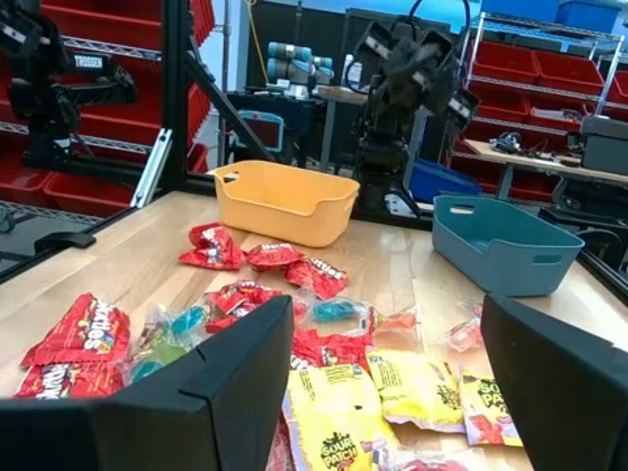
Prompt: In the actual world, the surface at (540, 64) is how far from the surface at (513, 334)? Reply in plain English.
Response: A straight line from the surface at (540, 64) to the surface at (513, 334) would be 3718mm long.

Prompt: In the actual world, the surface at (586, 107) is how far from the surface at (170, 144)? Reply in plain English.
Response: A straight line from the surface at (586, 107) to the surface at (170, 144) would be 3411mm long.

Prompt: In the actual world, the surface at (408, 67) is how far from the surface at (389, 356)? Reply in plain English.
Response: A straight line from the surface at (408, 67) to the surface at (389, 356) would be 362mm long.

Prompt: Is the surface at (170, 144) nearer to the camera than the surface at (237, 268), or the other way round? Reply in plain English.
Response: Of the two, the surface at (237, 268) and the surface at (170, 144), the one nearest the camera is the surface at (237, 268).

